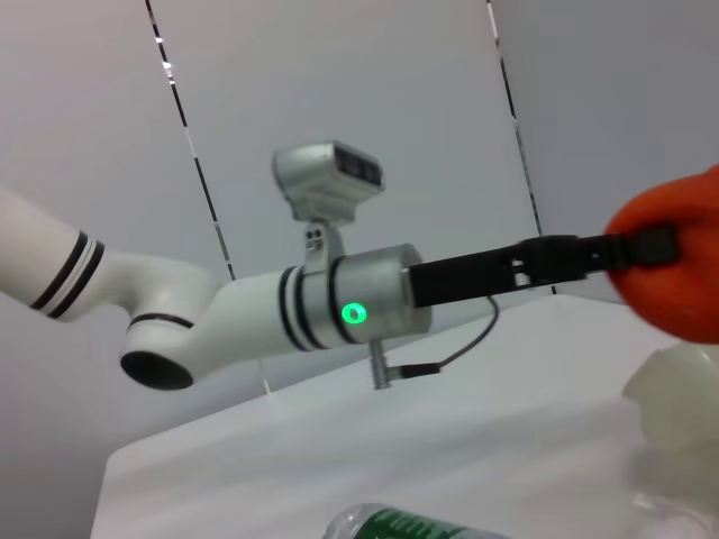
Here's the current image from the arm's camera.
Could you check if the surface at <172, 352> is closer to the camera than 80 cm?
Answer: Yep.
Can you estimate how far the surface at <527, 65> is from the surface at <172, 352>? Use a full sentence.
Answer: In the real scene, the surface at <172, 352> and the surface at <527, 65> are separated by 55.5 cm, point to point.
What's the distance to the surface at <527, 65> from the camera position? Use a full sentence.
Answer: The distance from the camera to the surface at <527, 65> is 81.1 cm.
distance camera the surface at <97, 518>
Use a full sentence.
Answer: In this image, the depth of the surface at <97, 518> is roughly 60.9 cm.
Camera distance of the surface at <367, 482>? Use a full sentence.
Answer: In this image, the depth of the surface at <367, 482> is roughly 53.3 cm.
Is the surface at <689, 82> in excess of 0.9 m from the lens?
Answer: Nope.
